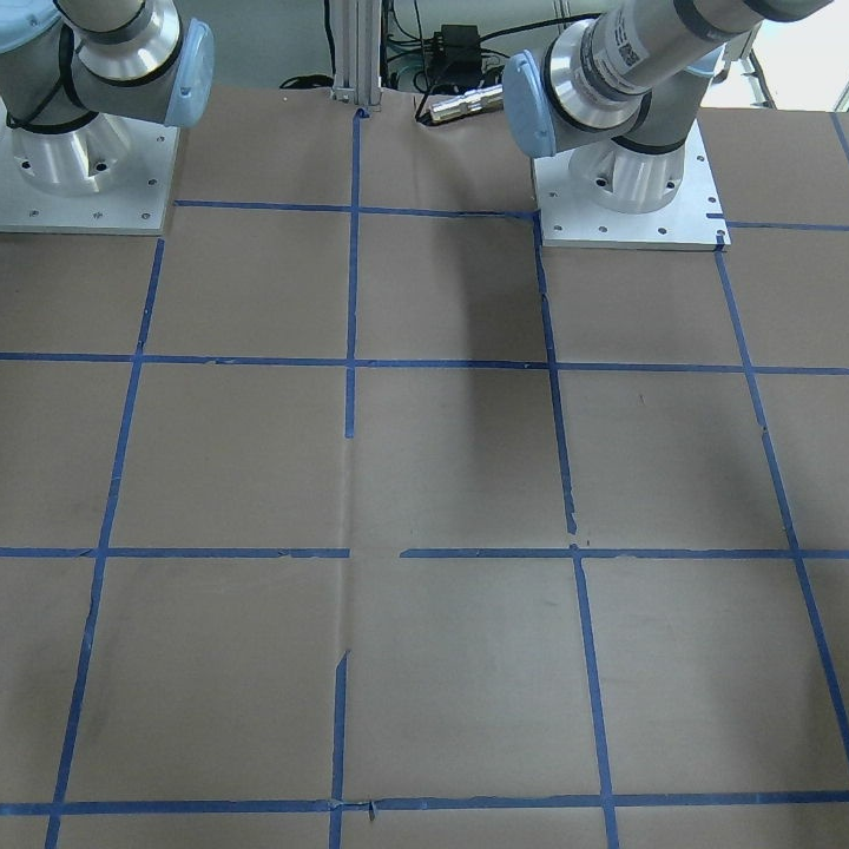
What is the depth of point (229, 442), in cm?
91.0
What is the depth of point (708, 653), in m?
0.817
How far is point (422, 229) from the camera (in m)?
1.082
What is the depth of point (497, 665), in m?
0.801
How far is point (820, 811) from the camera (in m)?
0.747
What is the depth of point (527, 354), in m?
0.987
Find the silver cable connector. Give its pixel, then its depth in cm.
(474, 101), 117.6 cm
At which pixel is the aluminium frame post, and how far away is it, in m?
(355, 24), 1.092 m
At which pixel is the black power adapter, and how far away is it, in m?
(460, 43), 2.249 m
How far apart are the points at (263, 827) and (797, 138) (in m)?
1.152
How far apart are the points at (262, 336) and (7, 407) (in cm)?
29.4
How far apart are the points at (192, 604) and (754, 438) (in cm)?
64.5
